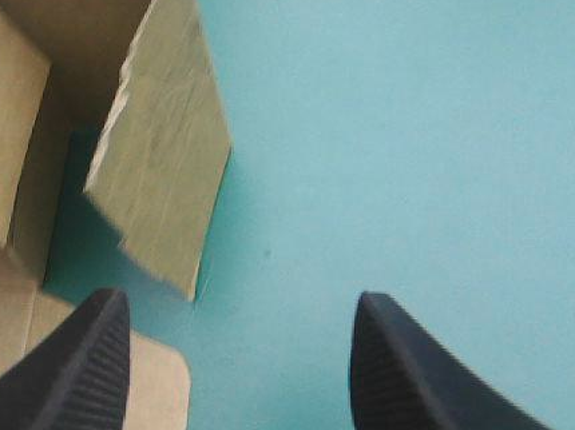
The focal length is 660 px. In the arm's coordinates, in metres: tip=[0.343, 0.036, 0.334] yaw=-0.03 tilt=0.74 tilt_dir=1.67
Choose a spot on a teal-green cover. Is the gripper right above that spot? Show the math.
Teal-green cover: pixel (449, 76)
Where the gripper would land: (284, 391)
Offset right in the picture ~ 0.103 m
Offset up in the picture ~ 0.186 m
Picture right, in the arm's axes = (cos(yaw), sin(yaw)) = (cos(-0.03), sin(-0.03)) = (1.000, -0.030)
Picture up, in the arm's axes = (-sin(yaw), cos(yaw)) = (0.030, 1.000)
Move = offset right * picture right + offset up * picture up = 0.103 * (1.000, -0.030) + 0.186 * (0.030, 1.000) = (0.109, 0.183) m
Goal = tip + move = (0.343, 0.036) + (0.109, 0.183) = (0.452, 0.219) m
Length of the move = sqrt(0.109**2 + 0.183**2) = 0.213 m
Lined up (within 0.02 m)? 0.213 >= 0.02, so no
